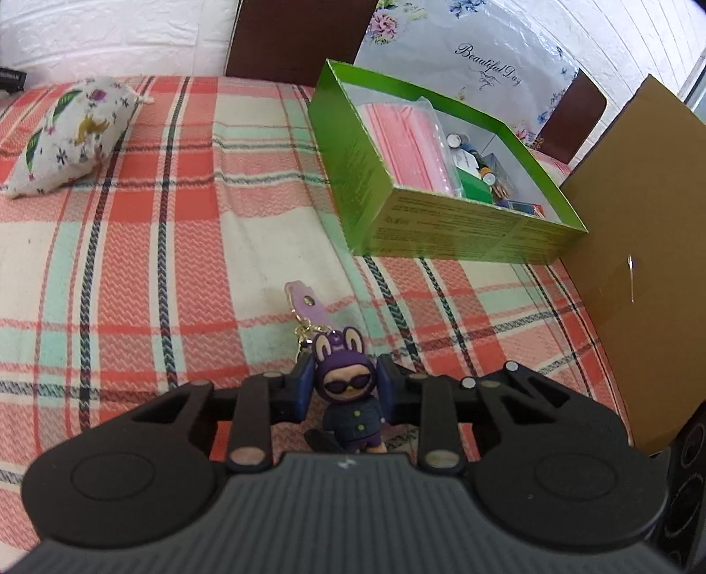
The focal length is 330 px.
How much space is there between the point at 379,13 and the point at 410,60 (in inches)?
3.80

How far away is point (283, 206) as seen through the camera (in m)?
0.23

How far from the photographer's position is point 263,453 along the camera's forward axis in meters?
0.06

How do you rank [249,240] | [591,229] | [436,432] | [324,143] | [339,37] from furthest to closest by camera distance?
1. [339,37]
2. [591,229]
3. [324,143]
4. [249,240]
5. [436,432]

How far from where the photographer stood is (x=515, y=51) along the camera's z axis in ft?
1.33

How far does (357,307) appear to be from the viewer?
8.17 inches

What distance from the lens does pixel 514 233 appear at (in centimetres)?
25.7

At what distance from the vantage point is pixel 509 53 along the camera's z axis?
1.335ft

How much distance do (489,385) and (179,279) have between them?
169mm

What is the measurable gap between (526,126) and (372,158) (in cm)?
57.5

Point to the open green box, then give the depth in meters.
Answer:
(446, 230), 0.230 meters

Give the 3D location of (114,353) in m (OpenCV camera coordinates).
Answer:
(-0.121, 0.035, 0.140)

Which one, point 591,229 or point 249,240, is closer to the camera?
point 249,240

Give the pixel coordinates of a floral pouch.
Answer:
(71, 132)

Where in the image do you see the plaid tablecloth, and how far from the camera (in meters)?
(154, 264), 0.176 meters

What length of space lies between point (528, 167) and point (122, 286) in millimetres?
451

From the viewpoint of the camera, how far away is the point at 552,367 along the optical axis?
0.803 ft

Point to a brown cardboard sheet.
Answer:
(639,220)

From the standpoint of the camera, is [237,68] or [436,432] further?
[237,68]

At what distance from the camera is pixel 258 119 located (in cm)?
29.9

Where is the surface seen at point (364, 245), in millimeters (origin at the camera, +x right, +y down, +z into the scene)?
(14, -28, 226)
